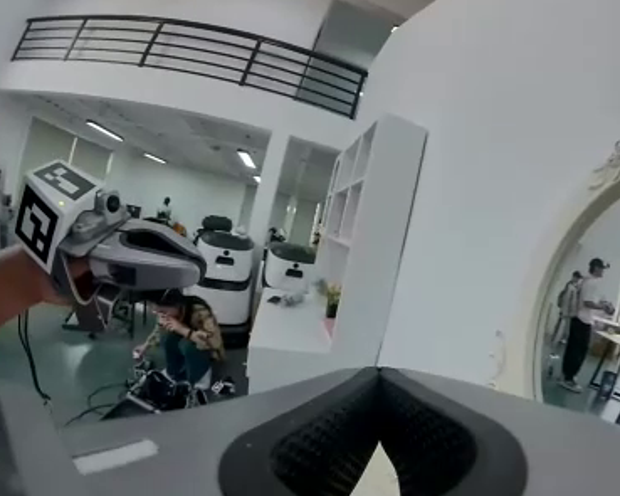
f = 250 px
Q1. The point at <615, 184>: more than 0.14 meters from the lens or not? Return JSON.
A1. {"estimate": true}

